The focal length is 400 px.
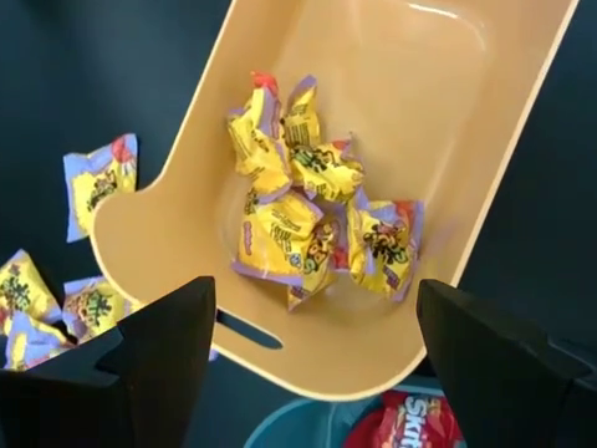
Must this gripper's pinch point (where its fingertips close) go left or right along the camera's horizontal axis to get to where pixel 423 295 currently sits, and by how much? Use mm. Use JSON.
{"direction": "right", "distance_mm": 27}

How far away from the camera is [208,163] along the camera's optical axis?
0.292 m

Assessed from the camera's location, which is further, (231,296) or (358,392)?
(231,296)

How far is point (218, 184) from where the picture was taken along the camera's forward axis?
311mm

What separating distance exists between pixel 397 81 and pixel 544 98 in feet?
0.324

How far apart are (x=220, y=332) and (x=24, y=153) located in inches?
12.45

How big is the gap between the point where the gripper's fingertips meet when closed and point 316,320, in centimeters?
17.1

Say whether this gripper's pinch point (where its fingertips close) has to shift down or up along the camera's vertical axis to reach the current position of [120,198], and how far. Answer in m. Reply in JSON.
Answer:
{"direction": "up", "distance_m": 0.035}

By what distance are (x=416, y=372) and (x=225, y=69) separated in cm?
24.2

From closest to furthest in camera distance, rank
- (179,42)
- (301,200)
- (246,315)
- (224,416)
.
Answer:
(246,315) → (301,200) → (224,416) → (179,42)

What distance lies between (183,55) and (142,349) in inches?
13.40

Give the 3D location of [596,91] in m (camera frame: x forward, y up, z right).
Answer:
(0.271, 0.087, 0.196)

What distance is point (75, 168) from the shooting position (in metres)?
0.352

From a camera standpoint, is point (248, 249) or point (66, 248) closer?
point (248, 249)

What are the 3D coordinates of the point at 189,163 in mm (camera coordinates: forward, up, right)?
(274, 41, -75)

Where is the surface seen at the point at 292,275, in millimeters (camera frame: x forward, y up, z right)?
(264, -34, -4)

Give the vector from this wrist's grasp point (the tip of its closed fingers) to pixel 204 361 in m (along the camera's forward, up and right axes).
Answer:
(-0.017, -0.012, -0.028)

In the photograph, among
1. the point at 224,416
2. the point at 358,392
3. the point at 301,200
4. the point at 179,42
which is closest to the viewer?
the point at 358,392

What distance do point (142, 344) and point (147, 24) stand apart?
0.377 metres

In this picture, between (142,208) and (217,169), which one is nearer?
(142,208)

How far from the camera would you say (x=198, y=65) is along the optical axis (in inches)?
13.59

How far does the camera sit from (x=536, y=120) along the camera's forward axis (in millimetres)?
279

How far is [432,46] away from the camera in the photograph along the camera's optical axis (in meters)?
0.300

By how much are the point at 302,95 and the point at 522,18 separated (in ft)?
0.468

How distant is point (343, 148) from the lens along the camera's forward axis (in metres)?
0.284

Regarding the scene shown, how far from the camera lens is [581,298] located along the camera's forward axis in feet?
0.848

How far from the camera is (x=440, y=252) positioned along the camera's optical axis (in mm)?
254
